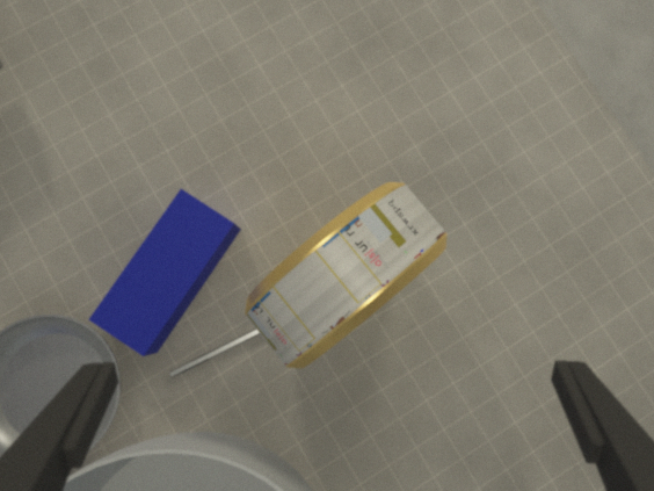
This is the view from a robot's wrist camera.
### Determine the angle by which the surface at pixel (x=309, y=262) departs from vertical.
78°

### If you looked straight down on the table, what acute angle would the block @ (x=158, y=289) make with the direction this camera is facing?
37°

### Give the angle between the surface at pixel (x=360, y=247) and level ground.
8°

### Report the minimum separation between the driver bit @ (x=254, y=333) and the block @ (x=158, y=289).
0.010 meters

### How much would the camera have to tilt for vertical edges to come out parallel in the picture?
84°

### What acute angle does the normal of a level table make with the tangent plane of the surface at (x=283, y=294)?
57°

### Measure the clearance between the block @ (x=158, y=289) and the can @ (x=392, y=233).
0.028 meters

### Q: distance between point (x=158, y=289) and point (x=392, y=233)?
0.115 meters

